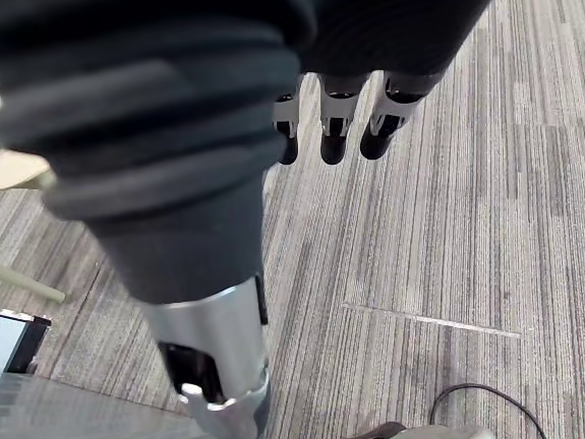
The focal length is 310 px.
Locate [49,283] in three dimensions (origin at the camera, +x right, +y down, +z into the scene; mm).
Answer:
(-638, 167, 780)

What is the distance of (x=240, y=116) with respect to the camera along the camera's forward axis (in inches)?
2.07

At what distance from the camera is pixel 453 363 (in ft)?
1.765

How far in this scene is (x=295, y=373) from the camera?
1.883ft

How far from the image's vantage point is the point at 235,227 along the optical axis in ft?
0.191

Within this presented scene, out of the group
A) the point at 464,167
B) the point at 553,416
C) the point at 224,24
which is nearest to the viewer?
the point at 224,24

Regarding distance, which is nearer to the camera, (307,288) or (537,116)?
(307,288)

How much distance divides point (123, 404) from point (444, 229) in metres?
0.730

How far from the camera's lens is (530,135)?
71.8 cm

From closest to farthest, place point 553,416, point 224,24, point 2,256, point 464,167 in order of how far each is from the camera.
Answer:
point 224,24
point 553,416
point 464,167
point 2,256

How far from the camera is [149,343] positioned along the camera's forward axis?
65.7 cm

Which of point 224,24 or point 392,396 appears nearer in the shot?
point 224,24

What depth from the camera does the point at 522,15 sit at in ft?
2.947

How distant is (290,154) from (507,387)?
1.928 feet

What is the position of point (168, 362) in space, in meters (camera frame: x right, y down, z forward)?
(-0.026, 0.030, 0.061)

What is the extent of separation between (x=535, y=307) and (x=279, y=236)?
513 mm

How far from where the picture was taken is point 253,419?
0.238 feet

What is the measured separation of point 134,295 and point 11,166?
43.0cm

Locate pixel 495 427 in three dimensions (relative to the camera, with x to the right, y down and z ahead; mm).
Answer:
(330, 338, 486)

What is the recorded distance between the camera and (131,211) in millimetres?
47

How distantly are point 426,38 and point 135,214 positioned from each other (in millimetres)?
77

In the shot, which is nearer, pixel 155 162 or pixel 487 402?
pixel 155 162

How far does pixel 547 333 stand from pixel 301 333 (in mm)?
436
